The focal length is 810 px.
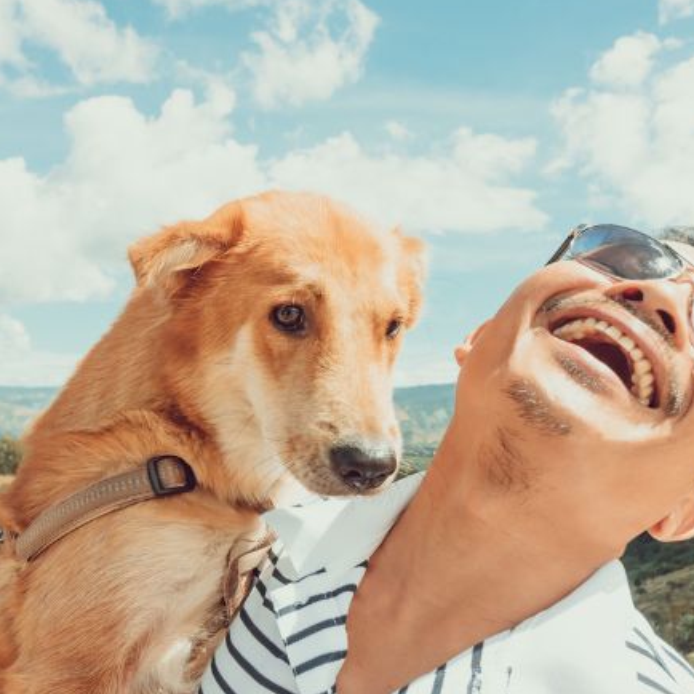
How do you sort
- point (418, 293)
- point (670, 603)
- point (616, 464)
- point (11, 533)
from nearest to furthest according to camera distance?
point (616, 464) → point (11, 533) → point (418, 293) → point (670, 603)

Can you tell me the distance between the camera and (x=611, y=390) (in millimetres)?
2383

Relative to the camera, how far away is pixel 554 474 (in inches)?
92.6

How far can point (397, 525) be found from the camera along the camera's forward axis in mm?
2878

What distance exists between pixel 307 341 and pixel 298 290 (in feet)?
0.75

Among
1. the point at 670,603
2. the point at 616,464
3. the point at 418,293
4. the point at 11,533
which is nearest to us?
the point at 616,464

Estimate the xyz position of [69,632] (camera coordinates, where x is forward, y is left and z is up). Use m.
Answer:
(3.00, 1.01, -1.04)

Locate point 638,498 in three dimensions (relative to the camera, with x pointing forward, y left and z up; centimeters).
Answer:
(233, -87, -45)

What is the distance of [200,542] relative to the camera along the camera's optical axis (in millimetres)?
3130

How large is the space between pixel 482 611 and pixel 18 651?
187 cm

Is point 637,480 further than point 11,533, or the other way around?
point 11,533

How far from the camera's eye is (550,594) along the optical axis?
7.85ft

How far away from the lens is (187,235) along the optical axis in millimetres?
3587

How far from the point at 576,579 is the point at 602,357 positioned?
78 cm

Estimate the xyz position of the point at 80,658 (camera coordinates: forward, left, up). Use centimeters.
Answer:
(299, 96, -113)

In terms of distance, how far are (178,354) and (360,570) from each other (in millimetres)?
1283

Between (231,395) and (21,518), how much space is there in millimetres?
950

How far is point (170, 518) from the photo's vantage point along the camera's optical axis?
3.13 metres

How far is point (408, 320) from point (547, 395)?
1.78 m

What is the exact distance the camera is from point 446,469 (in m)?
2.70

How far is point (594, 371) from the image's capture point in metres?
2.42

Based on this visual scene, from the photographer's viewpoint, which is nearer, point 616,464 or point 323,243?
point 616,464
